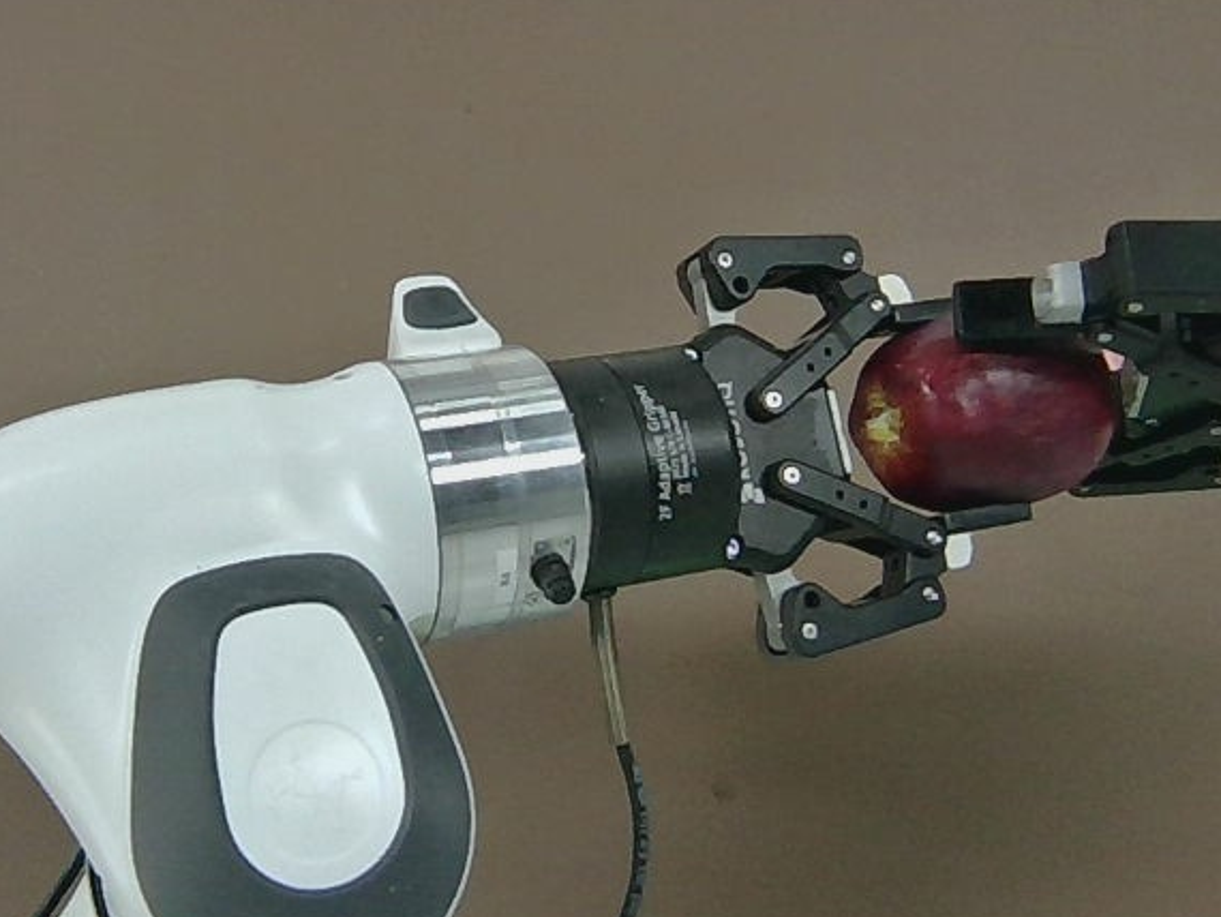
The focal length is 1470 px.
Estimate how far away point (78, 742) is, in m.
0.380
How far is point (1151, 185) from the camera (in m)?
0.895
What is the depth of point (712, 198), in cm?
89.6
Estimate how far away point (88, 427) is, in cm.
40.9
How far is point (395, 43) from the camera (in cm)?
91.1
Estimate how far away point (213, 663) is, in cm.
36.9
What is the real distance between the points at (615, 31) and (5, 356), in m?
0.424
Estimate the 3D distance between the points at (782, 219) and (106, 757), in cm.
62.5
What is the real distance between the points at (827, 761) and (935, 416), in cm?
42.4
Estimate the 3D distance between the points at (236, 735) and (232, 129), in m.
0.595
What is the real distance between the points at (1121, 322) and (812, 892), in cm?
49.6
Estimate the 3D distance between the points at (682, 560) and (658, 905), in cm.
44.6
